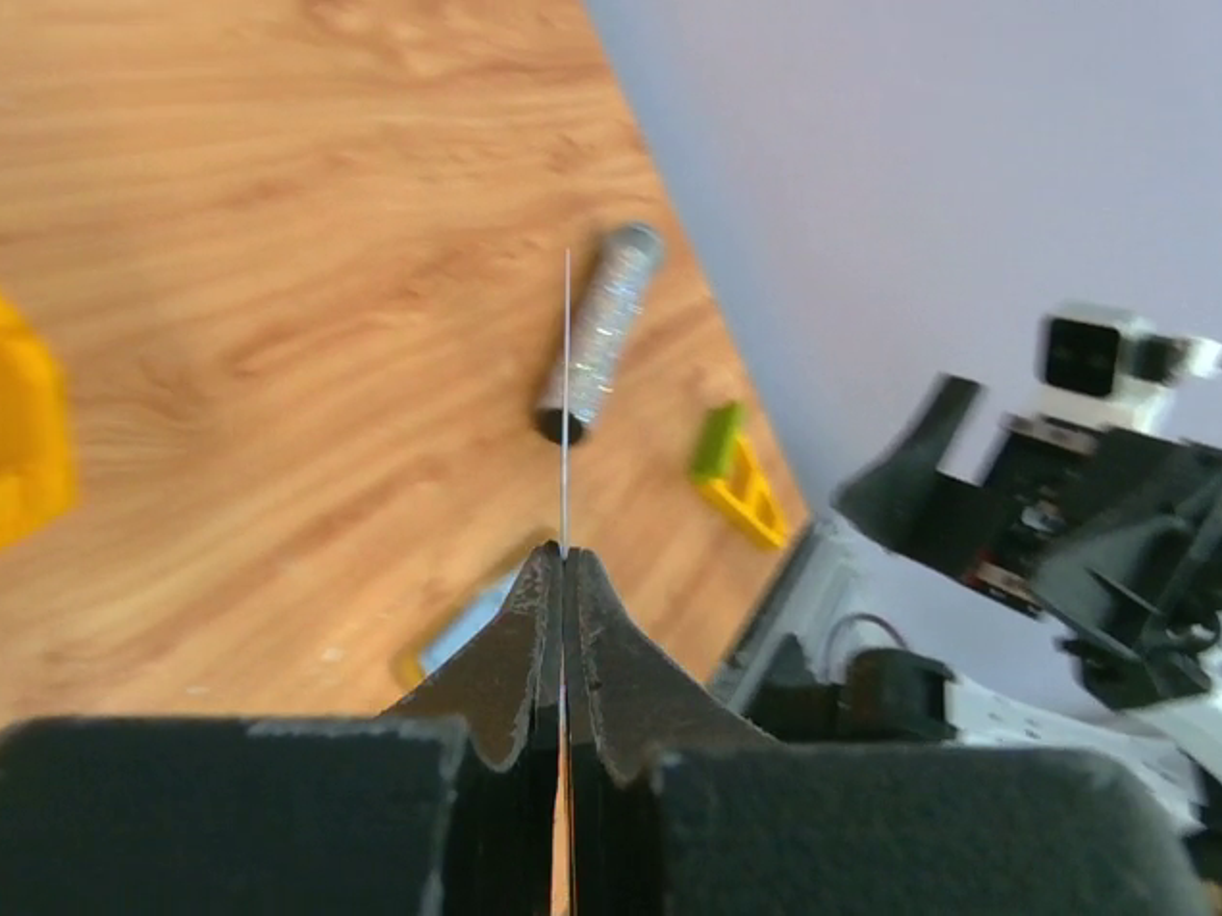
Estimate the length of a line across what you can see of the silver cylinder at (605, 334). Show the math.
Actual size ≈ 4.6 cm
Edges: (569, 321), (626, 343)
Size in the image = √((626 - 569)² + (343 - 321)²) = 61 px
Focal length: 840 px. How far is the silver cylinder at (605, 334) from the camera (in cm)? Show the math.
Depth = focal length × actual size / size in the image = 840 × 4.6 / 61 = 63.3 cm
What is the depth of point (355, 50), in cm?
54.0
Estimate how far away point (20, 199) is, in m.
0.354
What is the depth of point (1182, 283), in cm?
70.2
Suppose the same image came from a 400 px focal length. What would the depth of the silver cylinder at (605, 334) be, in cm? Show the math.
Depth = focal length × actual size / size in the image = 400 × 4.6 / 61 = 30.2 cm
